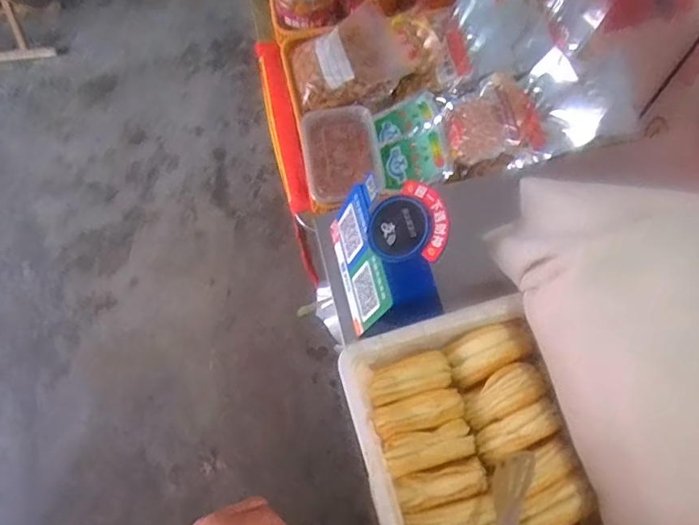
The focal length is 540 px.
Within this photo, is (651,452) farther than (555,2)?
No

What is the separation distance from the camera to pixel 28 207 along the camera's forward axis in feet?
5.722

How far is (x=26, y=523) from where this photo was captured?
1.438 meters

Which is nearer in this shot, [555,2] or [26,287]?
[555,2]

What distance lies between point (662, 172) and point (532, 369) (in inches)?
31.16

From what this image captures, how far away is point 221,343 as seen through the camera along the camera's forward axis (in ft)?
5.020

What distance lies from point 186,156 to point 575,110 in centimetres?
131.0

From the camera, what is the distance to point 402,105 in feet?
3.050

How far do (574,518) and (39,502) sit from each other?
1446 millimetres

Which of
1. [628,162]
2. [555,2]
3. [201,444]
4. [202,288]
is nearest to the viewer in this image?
[555,2]

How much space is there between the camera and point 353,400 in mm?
563

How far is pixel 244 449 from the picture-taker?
1.449m

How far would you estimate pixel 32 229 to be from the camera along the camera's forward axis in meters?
1.732

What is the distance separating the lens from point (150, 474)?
1463 millimetres

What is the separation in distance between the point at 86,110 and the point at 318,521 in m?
1.507

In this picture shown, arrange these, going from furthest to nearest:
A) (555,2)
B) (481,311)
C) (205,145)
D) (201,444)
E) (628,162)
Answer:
(205,145), (201,444), (628,162), (555,2), (481,311)

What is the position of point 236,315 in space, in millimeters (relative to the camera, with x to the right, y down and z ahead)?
(-332, 155, 1604)

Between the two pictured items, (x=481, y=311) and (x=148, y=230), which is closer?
(x=481, y=311)

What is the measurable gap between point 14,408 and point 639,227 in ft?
5.401

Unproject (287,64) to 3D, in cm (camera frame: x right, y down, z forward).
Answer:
(-10.7, -34.4, 94.2)

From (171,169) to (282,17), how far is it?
0.938 metres

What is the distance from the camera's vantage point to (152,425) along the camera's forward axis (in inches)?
59.21

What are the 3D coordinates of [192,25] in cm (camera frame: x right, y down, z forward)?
(-55.0, -83.4, 191.8)
